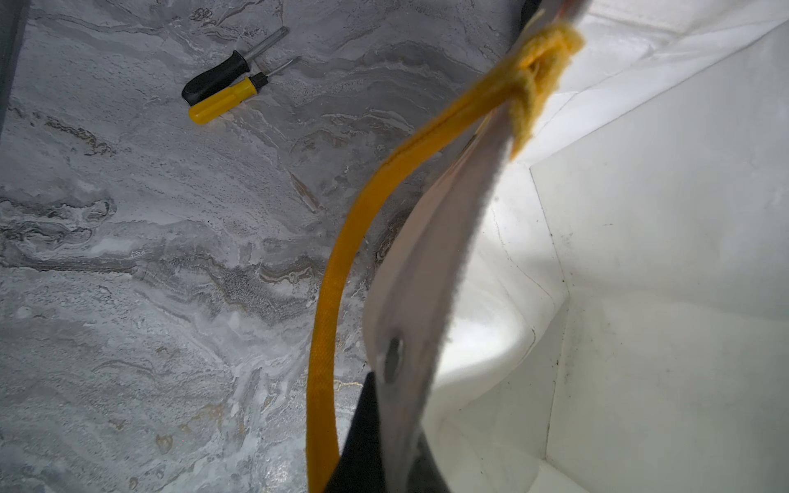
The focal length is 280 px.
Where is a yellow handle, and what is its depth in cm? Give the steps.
Pixel: (228, 98)
Edges: (191, 118), (253, 85)
Apparent span = √((253 − 191)² + (118 − 85)²) = 70 px
True span ≈ 7.3 cm
Depth = focal length × true span / apparent span = 280 × 7.3 / 70 = 29.2 cm
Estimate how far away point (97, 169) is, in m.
0.280
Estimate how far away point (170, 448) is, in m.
0.247
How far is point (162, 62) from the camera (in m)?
0.310
